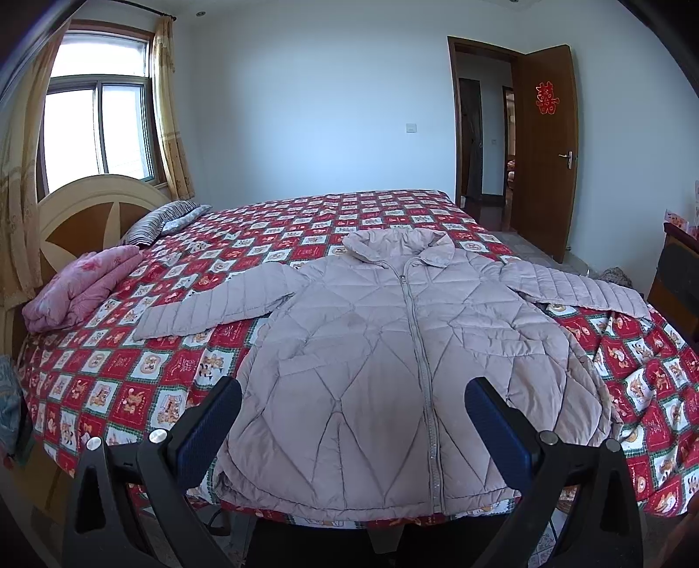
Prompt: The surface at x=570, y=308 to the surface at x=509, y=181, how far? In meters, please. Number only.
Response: 4.163

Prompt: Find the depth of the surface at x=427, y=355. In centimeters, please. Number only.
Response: 32.9

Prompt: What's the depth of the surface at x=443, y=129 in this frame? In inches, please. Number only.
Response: 78.5

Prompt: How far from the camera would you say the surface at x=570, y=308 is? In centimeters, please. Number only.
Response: 39.0

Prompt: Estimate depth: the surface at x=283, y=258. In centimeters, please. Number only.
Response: 73.2

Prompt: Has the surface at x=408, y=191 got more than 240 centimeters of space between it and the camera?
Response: No.

